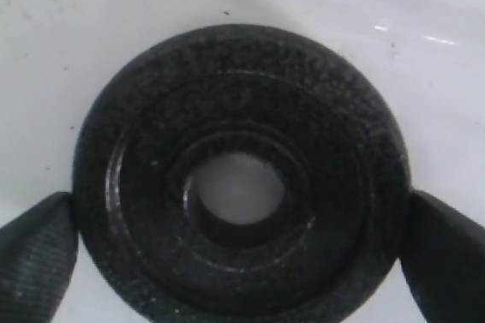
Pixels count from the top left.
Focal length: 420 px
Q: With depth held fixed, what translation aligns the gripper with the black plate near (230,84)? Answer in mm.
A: 3 to the left and 42 up
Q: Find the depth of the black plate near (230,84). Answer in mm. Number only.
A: 101
